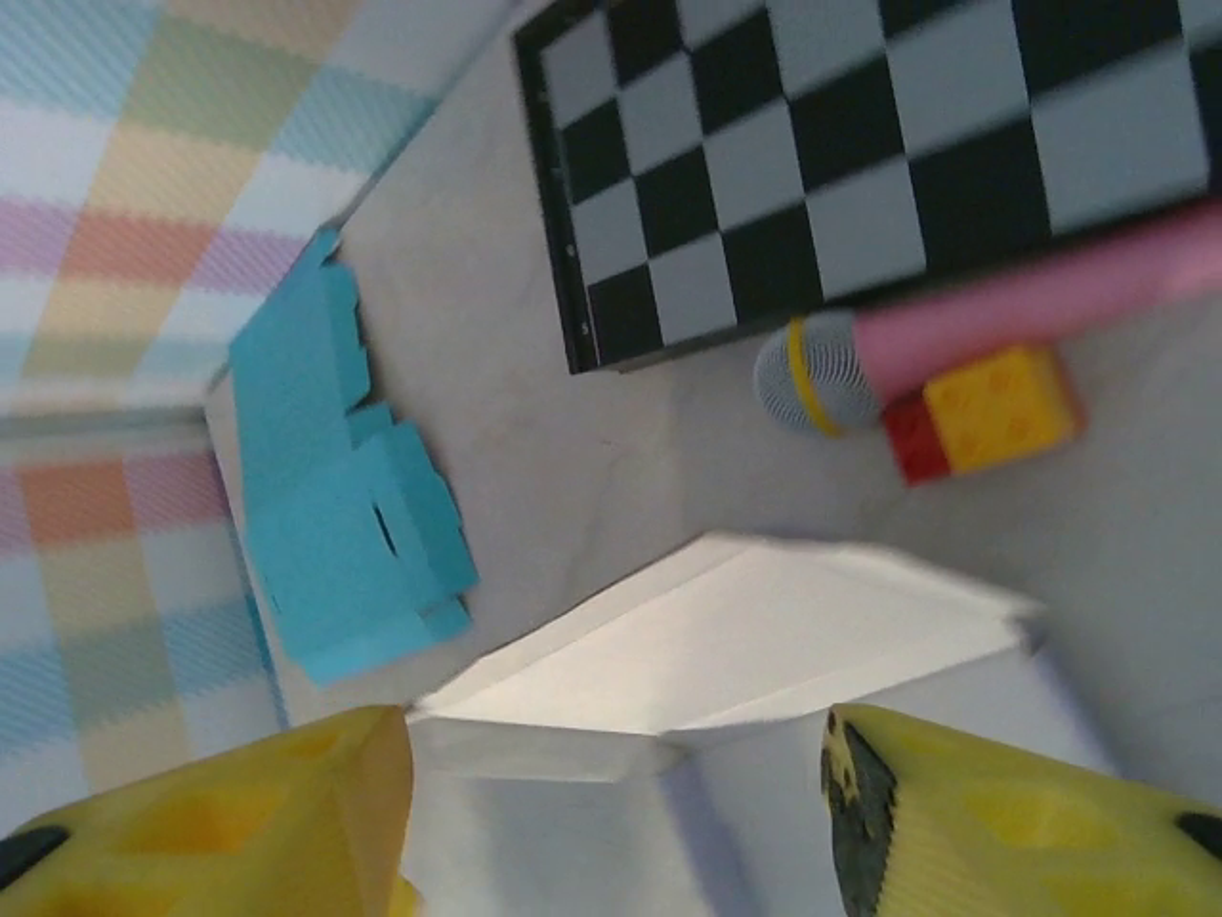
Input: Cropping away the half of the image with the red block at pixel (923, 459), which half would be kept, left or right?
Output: left
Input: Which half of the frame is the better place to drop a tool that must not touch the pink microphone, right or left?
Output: left
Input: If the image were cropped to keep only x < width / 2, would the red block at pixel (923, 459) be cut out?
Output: yes
